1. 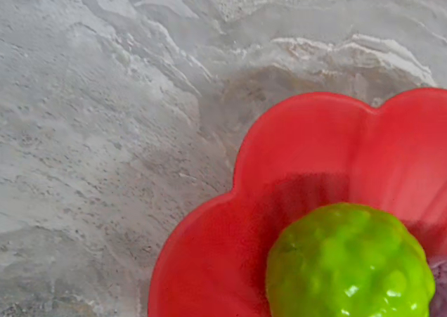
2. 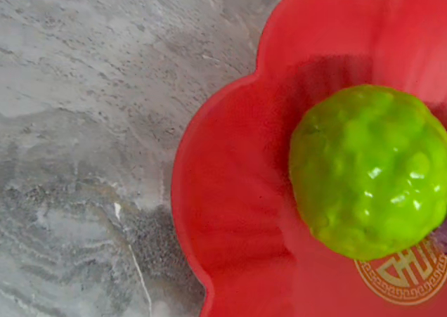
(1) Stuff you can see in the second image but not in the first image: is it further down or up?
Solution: down
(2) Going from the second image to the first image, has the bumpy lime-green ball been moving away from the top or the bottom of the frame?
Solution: the top
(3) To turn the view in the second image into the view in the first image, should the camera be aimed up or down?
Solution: up
